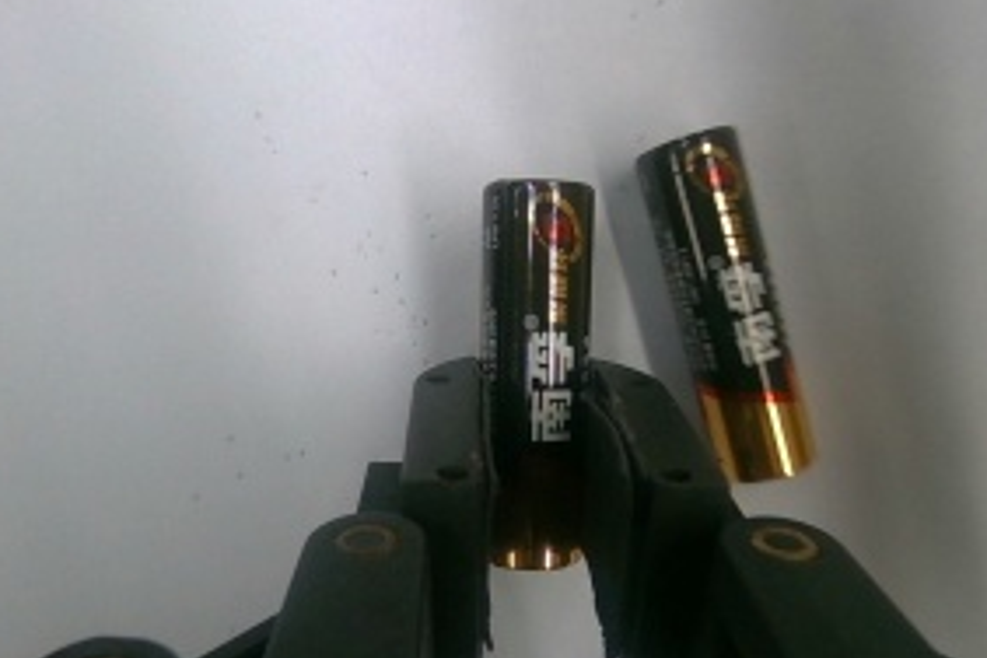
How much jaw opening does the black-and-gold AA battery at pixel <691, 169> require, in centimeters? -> roughly 1.3 cm
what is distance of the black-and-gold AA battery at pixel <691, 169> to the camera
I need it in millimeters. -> It's roughly 100 mm from the lens.
